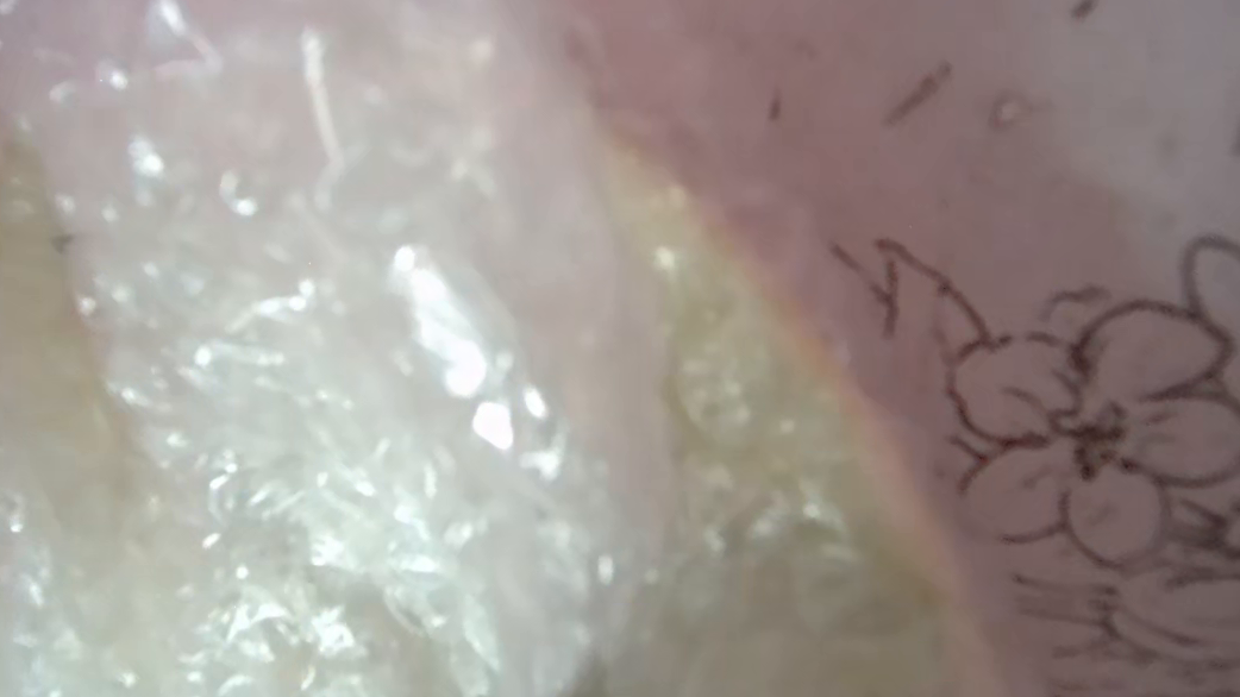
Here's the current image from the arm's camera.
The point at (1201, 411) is 0.0 centimeters above the work surface.
